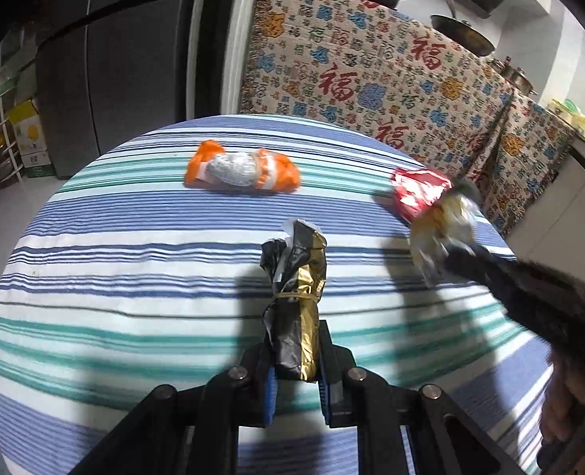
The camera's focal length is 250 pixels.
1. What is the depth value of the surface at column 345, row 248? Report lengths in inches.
8.2 in
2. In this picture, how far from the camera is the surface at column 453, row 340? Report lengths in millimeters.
163 mm
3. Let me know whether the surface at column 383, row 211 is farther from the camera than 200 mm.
yes
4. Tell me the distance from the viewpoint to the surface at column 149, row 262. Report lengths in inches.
6.2 in
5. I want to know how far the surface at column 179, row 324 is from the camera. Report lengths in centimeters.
13.3 cm
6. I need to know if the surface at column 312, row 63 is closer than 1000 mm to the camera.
yes
